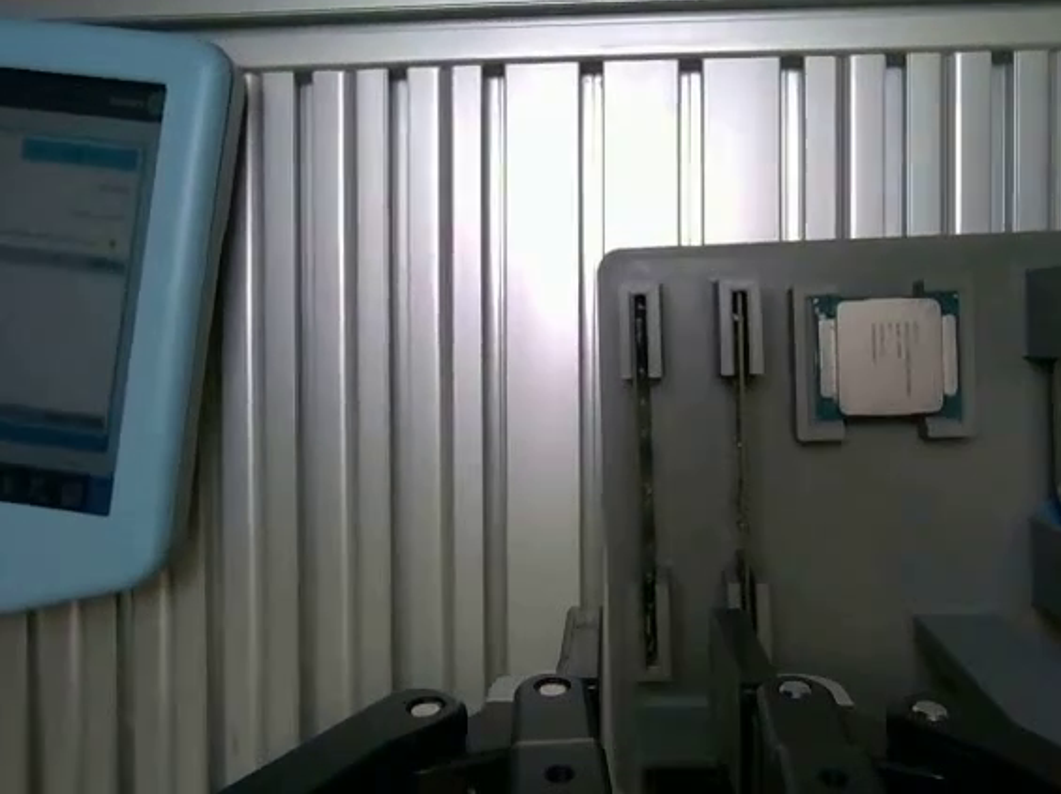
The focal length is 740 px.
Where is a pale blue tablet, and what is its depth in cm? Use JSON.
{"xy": [119, 119], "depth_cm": 27.1}
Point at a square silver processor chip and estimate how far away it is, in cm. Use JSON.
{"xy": [887, 338], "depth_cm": 26.7}
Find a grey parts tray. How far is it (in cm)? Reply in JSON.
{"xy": [887, 522], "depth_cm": 28.0}
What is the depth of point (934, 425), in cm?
27.0
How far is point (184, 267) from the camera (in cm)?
26.6
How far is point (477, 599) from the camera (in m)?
0.294
